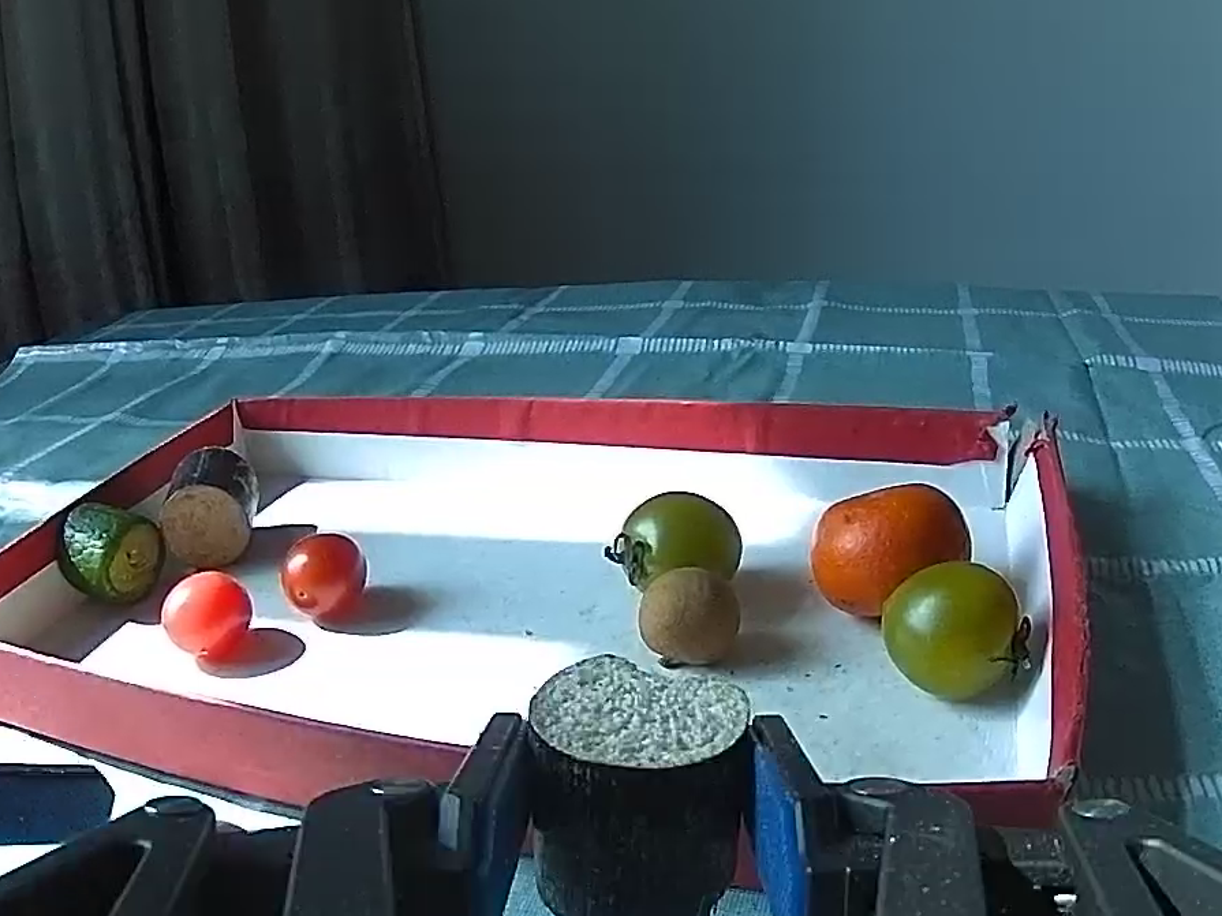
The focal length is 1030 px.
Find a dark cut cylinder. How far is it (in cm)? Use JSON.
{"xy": [209, 504], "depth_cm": 33.7}
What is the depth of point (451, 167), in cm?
141.4
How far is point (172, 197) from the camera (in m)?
1.068
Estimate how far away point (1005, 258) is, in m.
1.096
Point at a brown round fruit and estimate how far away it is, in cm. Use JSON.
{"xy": [687, 609], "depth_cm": 27.0}
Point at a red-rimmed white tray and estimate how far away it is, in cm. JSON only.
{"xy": [482, 511], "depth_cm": 37.0}
